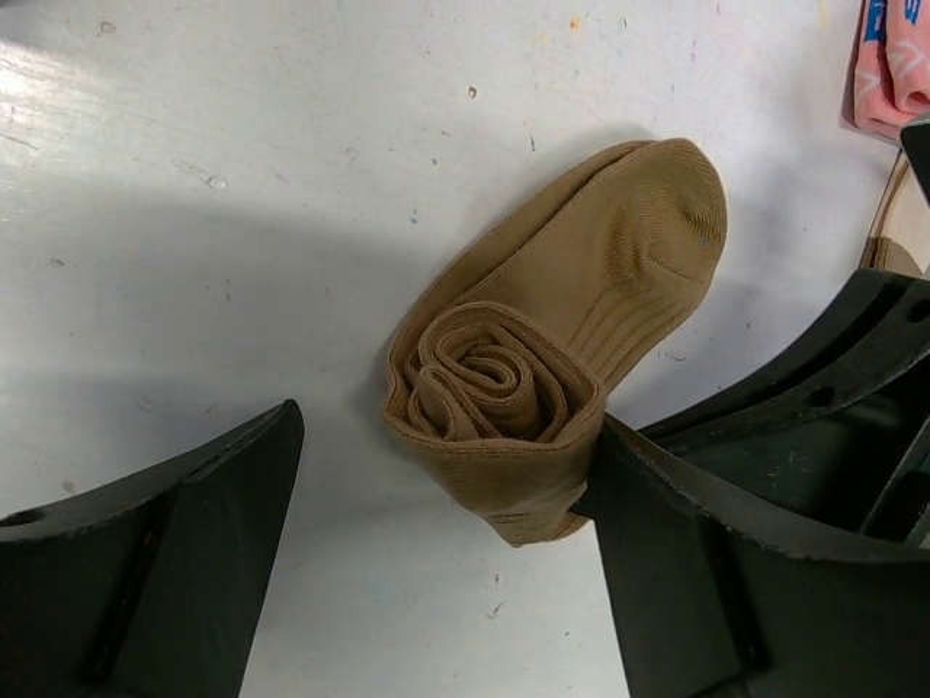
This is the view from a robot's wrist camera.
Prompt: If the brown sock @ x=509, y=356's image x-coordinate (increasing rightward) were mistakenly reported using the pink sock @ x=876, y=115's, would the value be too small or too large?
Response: too large

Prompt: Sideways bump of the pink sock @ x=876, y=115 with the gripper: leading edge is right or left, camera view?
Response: right

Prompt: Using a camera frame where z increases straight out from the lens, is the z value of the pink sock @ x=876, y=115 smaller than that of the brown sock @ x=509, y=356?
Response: no

